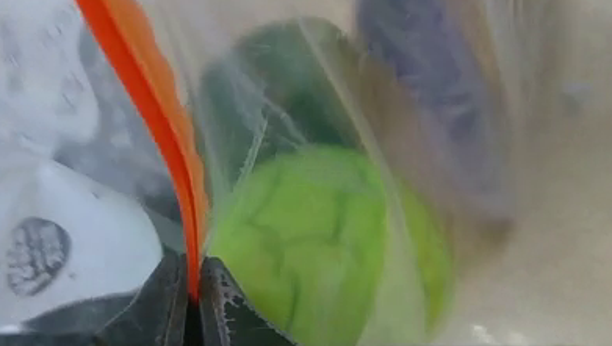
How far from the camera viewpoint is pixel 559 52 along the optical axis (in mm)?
349

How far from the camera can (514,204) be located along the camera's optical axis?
1.169 ft

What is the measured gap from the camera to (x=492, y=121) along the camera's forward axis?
13.98 inches

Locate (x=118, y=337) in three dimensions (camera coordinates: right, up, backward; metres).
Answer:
(-0.025, -0.022, -0.090)

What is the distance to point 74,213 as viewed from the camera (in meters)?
0.35

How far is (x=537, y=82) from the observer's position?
35.4cm

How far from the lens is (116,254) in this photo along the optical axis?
338 mm

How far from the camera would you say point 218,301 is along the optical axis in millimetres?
107

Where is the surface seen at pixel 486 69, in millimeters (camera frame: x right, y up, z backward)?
(90, 53, -358)

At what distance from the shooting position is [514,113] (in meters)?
0.36

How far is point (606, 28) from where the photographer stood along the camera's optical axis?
0.34 metres

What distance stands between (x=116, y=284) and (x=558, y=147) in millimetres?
223

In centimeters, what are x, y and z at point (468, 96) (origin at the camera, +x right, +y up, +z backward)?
(8.1, 4.0, -35.8)
